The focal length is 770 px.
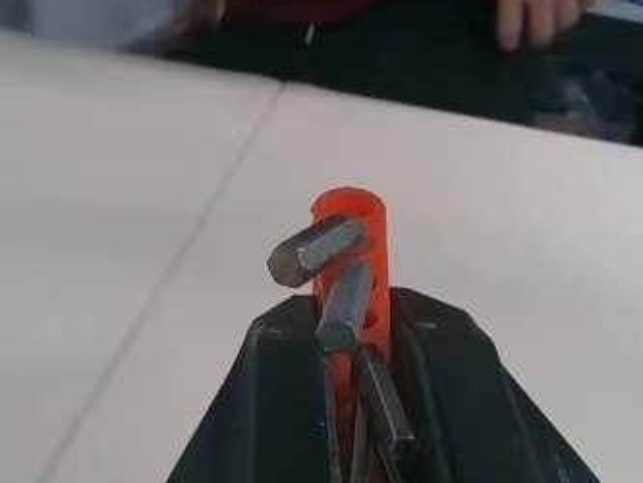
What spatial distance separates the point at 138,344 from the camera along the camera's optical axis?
0.354m

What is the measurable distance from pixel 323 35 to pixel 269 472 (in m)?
0.789

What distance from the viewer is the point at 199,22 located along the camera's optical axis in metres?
0.848

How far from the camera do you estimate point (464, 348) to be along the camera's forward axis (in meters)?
0.082

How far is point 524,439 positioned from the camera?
7.0 cm

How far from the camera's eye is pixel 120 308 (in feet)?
1.232

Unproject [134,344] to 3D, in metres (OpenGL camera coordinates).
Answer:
(-0.088, -0.049, -0.354)

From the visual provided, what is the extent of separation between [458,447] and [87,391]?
0.284 m

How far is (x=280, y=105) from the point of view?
70.8 centimetres

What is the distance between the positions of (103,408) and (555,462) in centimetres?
27.6

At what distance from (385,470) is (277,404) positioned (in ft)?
0.043

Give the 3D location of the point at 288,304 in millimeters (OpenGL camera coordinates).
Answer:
(-4, -7, -90)

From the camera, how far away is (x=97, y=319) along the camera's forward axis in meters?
0.365

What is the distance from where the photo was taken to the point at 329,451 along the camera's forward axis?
65 millimetres

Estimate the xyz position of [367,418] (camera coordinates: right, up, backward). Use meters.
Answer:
(0.004, -0.017, -0.075)

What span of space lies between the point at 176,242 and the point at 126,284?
0.051m

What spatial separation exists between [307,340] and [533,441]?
2.4cm

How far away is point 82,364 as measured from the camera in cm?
33.7
